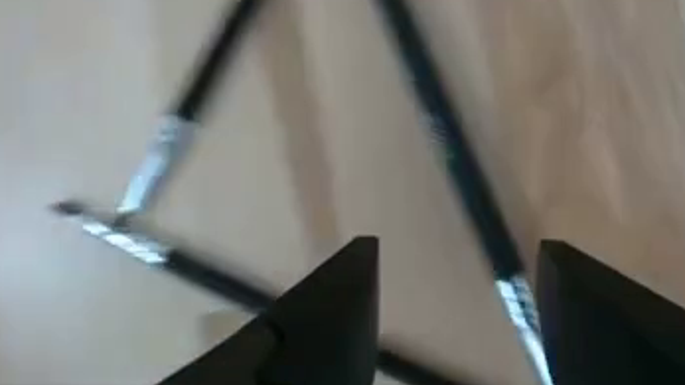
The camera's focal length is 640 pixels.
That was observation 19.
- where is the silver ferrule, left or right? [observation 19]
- Left
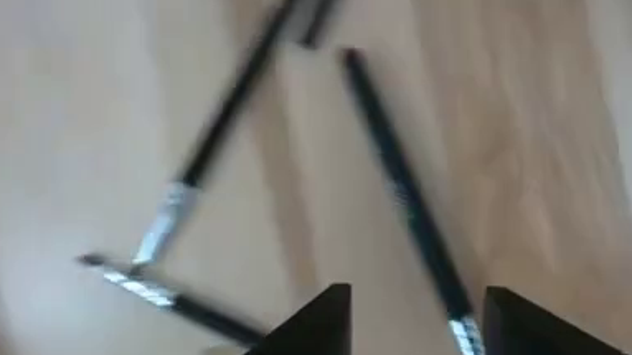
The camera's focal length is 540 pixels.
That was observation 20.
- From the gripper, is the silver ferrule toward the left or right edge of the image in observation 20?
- Left
